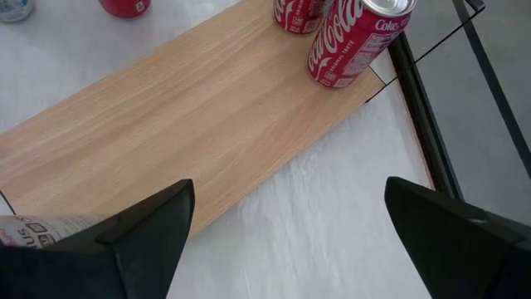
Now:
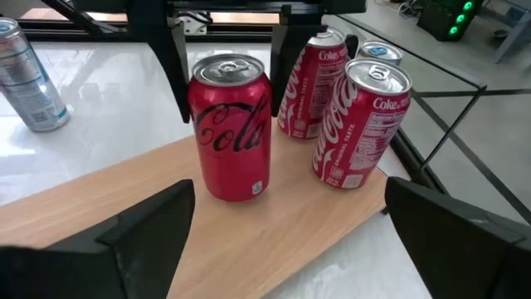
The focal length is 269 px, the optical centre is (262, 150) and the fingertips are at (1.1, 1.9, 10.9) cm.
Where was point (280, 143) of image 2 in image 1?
[278, 38]
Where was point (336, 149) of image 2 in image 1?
[333, 58]
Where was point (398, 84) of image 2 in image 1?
[404, 0]
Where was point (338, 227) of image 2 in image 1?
[328, 120]
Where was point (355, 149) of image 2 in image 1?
[350, 60]
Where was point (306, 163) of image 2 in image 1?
[302, 62]
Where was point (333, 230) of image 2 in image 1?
[325, 123]
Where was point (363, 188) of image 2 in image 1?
[350, 86]
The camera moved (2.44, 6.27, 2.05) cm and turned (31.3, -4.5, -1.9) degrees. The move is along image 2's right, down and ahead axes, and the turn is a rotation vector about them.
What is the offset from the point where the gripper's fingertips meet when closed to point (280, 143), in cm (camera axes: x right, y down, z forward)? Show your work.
Match in image 1: (278, 38)
Lens distortion: small
Corrected for the turn = (278, 38) rotated by (-31.3, 4.5, 1.9) degrees = (299, 192)
Shift in y = 192 − 143 = 49 px
Pixels from centre = 192 − 150 = 42 px
Depth = (focal length × move down − pixels from centre × move ahead) ÷ shift = (269 × 6.27 − 42 × 2.05) ÷ 49 = (1686.63 − 86.1) ÷ 49 = 1600.53 ÷ 49 = 32.7 cm
Right of the camera = (x − centre x) × depth ÷ focal length = (280 − 262) × 32.7 ÷ 269 = 2.2 cm
Down from the camera = (y − centre y) × depth ÷ focal length = (143 − 150) × 32.7 ÷ 269 = -0.9 cm
Offset = (right, down, depth) − fingertips = (2.2, -0.9, 32.7) − (1.1, 1.9, 10.9) = (1.1, -2.8, 21.8) cm
Between the fingers? no
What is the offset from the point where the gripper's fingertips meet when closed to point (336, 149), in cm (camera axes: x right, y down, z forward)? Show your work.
Match in image 1: (333, 58)
Lens distortion: small
Corrected for the turn = (333, 58) rotated by (-31.3, 4.5, 1.9) degrees = (355, 212)
Shift in y = 212 − 149 = 63 px
Pixels from centre = 212 − 150 = 62 px
Depth = (focal length × move down − pixels from centre × move ahead) ÷ shift = (269 × 6.27 − 62 × 2.05) ÷ 63 = (1686.63 − 127.1) ÷ 63 = 1559.53 ÷ 63 = 24.8 cm
Right of the camera = (x − centre x) × depth ÷ focal length = (336 − 262) × 24.8 ÷ 269 = 6.8 cm
Down from the camera = (y − centre y) × depth ÷ focal length = (149 − 150) × 24.8 ÷ 269 = -0.1 cm
Offset = (right, down, depth) − fingertips = (6.8, -0.1, 24.8) − (1.1, 1.9, 10.9) = (5.7, -2.0, 13.9) cm
Between the fingers? no
